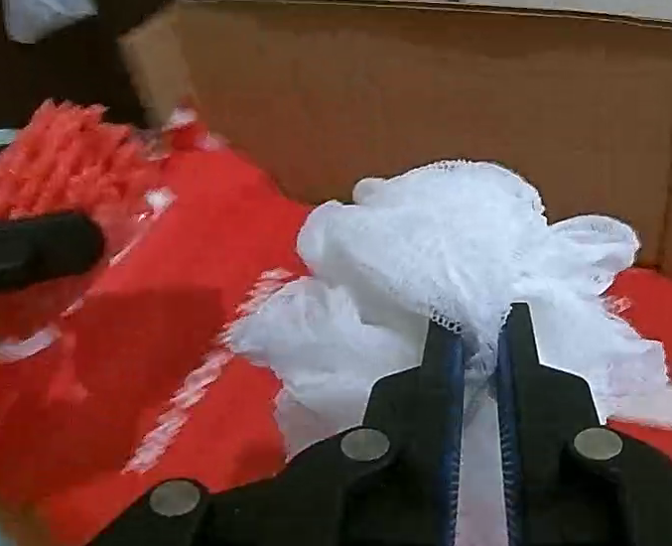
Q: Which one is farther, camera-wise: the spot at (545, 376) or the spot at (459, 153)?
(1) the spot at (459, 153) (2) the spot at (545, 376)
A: (1)
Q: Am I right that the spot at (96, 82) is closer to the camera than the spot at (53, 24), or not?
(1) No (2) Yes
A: (1)
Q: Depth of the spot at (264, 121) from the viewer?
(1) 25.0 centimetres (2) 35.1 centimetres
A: (2)
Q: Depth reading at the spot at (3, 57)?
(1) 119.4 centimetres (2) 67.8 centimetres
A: (1)
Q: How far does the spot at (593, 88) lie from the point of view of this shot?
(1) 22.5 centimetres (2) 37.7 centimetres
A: (1)
